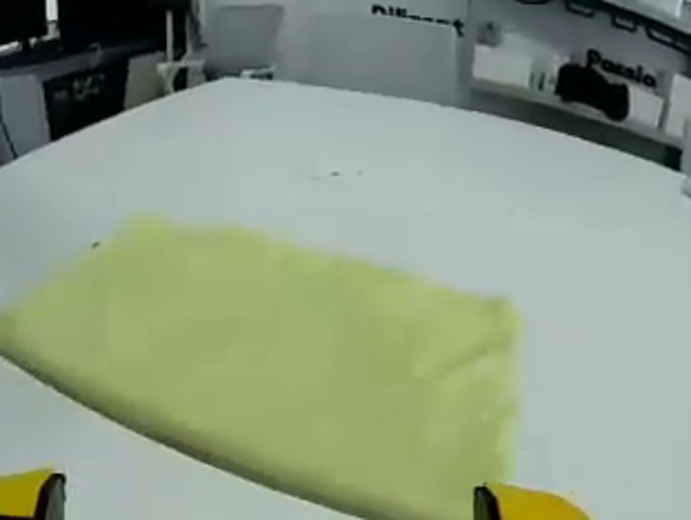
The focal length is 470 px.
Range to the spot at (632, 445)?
26.1 cm

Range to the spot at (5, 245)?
37.7 cm

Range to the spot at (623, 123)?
181.9 cm

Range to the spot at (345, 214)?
49.8 cm

